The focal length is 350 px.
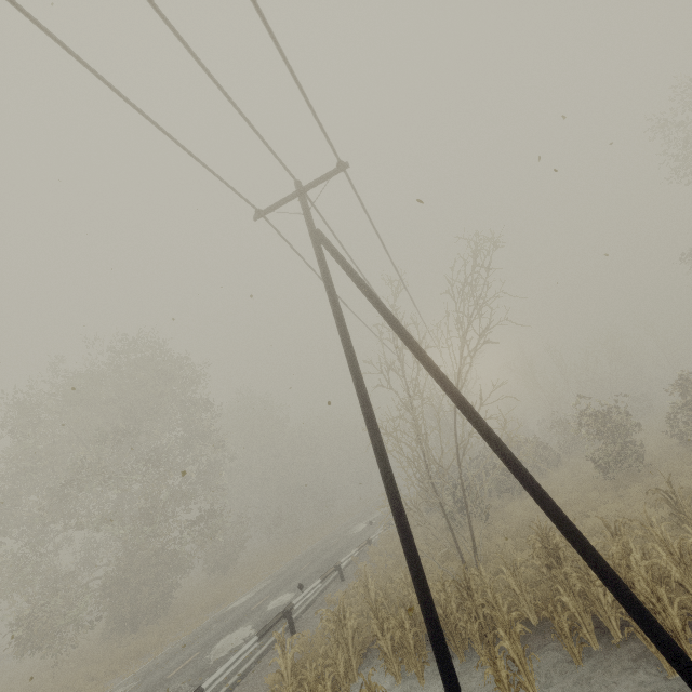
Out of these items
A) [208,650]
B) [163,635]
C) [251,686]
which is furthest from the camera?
[163,635]

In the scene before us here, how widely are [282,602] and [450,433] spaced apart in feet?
62.5

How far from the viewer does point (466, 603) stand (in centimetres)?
830

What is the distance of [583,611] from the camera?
7477 mm

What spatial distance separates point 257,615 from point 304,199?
1794cm

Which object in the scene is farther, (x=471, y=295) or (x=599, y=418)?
(x=599, y=418)

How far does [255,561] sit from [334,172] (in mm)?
34801

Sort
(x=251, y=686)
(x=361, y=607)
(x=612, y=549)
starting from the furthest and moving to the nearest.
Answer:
(x=361, y=607), (x=251, y=686), (x=612, y=549)

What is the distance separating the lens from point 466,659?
8.48 meters

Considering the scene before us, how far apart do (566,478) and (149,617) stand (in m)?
28.6

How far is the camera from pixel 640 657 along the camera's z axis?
6660mm

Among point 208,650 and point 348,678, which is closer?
point 348,678

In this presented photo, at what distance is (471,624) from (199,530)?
67.4 feet

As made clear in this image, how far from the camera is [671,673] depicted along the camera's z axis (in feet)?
19.8

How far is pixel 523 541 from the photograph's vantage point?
41.0 feet

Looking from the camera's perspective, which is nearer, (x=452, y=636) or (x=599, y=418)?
(x=452, y=636)

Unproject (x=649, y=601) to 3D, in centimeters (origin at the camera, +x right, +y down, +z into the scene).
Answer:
(526, 443, 600)

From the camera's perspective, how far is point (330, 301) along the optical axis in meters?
8.34

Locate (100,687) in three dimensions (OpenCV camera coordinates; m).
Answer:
(-10.75, 14.90, 15.12)

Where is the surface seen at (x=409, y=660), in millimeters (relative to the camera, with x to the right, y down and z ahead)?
(1482, 7362, 8109)
